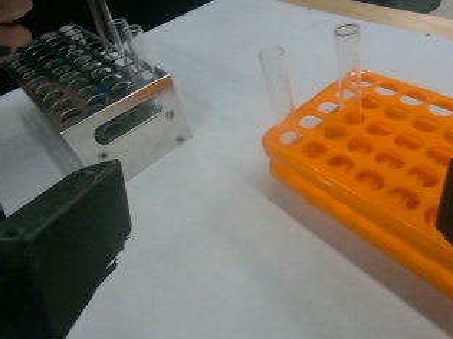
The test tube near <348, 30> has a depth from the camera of 19cm.
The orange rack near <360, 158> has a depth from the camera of 21cm.
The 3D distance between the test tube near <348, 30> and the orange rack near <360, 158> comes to 8cm.
